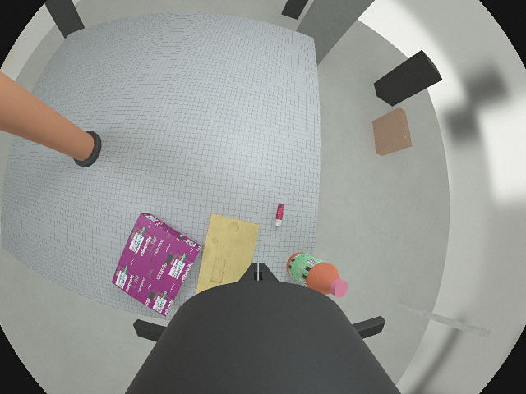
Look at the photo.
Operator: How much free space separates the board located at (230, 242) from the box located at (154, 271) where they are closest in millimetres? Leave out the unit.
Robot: 6
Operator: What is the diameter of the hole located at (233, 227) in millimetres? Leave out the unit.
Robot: 21
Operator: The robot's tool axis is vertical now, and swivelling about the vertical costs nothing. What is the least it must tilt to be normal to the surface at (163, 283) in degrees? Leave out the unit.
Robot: 0
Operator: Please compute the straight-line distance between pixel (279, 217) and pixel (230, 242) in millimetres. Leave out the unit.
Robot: 118
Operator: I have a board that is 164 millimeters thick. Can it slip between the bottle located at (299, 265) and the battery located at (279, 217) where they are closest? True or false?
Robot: false
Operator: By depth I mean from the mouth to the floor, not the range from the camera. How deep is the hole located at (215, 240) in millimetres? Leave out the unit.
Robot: 4
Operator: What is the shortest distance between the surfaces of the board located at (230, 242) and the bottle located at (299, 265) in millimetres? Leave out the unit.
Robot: 85
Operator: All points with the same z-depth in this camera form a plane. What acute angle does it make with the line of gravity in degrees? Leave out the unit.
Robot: 74
